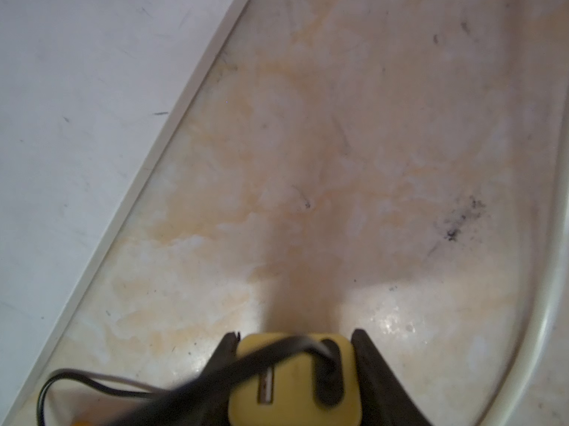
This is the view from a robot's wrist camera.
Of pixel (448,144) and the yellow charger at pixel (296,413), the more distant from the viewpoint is pixel (448,144).
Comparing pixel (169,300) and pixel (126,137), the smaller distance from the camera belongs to pixel (126,137).
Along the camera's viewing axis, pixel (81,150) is 10.6 centimetres out.
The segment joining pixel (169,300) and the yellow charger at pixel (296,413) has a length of 8.8 centimetres.
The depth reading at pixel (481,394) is 12.2 centimetres.
